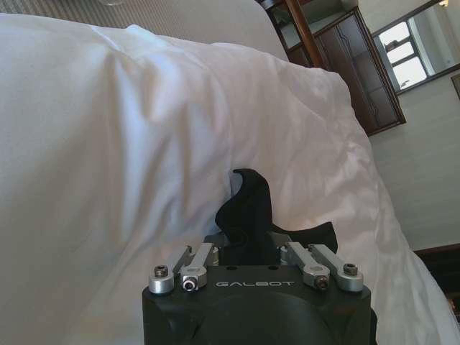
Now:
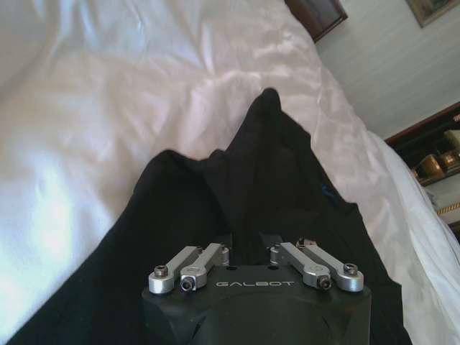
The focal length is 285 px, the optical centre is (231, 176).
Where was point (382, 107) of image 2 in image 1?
[423, 216]
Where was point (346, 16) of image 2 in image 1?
[404, 121]
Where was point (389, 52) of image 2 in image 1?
[441, 165]
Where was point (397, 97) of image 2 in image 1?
[441, 210]
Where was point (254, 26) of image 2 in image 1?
[330, 152]
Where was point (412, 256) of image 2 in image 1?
out of view
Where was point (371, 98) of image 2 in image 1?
[413, 204]
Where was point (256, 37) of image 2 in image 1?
[330, 165]
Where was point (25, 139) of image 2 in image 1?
out of view
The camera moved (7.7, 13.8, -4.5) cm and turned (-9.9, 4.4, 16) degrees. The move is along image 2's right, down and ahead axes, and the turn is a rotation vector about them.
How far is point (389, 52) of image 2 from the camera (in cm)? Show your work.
Match in image 1: (441, 165)
Lens distortion: small
Without the rotation = (441, 165) rotated by (9.9, -4.4, -16) degrees = (399, 63)
Parallax in y = 63 - 52 = 11 px
Pixels from centre = 63 - 176 = -113 px
Depth = (focal length × move down - pixels from centre × move ahead) / parallax = (285 × 13.8 - (-113) × (-4.5)) / 11 = (3933 - 508.5) / 11 = 3424.5 / 11 = 311.3 cm
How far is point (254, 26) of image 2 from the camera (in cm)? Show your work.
Match in image 1: (330, 152)
Lens distortion: small
Without the rotation = (330, 152) rotated by (9.9, -4.4, -16) degrees = (292, 79)
Parallax in y = 79 - 26 = 53 px
Pixels from centre = 79 - 176 = -97 px
Depth = (focal length × move down - pixels from centre × move ahead) / parallax = (285 × 13.8 - (-97) × (-4.5)) / 53 = (3933 - 436.5) / 53 = 3496.5 / 53 = 66.0 cm
